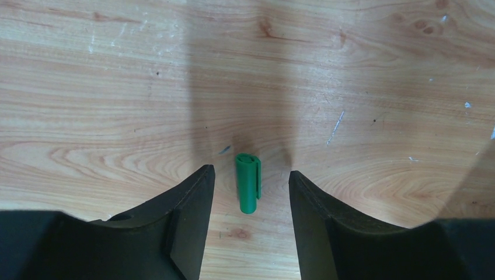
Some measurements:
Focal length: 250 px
Work out how far the green marker cap is from the camera's viewpoint. Round it.

0.15 meters

